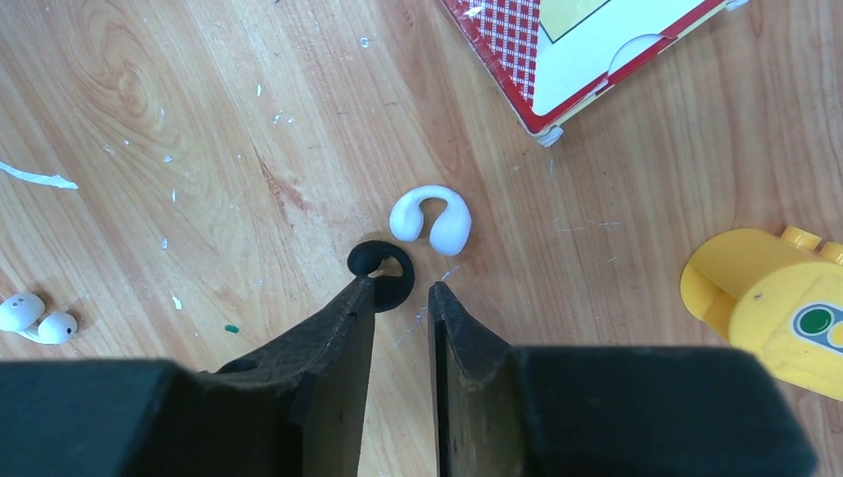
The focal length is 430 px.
[request] I'm aiming for the white earbud at pixel (22, 308): left or right from here?
[reply] Left
[request] Need to know: does aligning with the yellow toy at pixel (762, 283) require a leftward move of the jaws? Yes or no?
[reply] No
